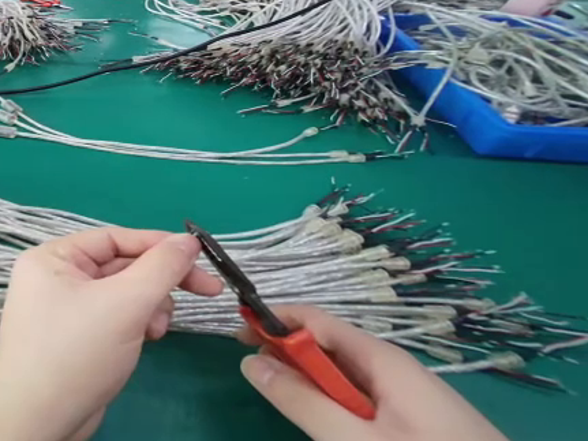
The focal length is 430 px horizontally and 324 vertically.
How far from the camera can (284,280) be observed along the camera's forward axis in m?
0.352

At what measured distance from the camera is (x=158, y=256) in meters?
0.210

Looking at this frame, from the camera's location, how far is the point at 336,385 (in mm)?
243

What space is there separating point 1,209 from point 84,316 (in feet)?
0.641

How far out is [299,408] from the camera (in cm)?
24.2

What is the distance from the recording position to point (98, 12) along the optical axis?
2.142 feet

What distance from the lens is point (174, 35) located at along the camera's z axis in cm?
64.1

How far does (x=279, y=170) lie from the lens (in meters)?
0.475

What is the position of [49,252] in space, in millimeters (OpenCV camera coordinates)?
(-109, 28, 196)

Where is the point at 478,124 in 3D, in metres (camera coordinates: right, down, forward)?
(0.191, -0.146, 0.593)

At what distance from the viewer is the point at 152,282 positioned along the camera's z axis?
19.8cm

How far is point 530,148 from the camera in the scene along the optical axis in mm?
600

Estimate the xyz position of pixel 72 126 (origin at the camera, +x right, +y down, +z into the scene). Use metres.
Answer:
(-0.249, -0.137, 0.475)
